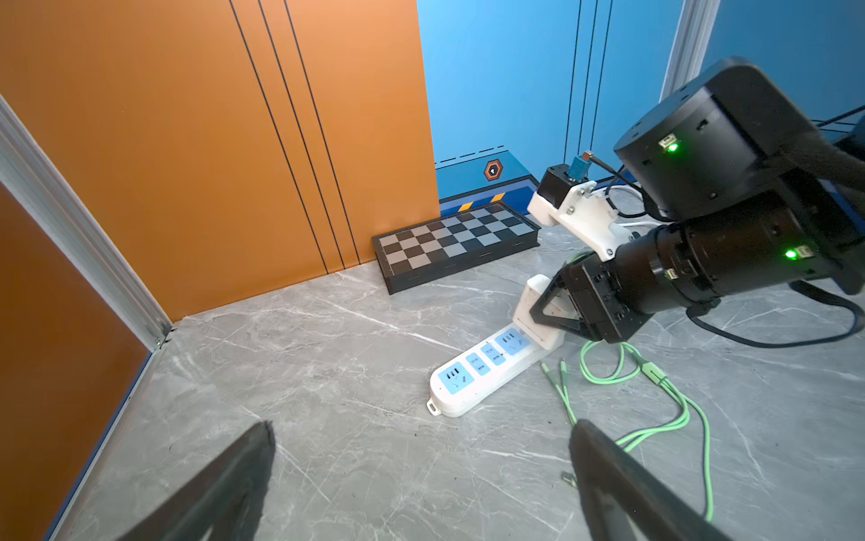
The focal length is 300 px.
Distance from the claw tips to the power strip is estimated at 29 centimeters.
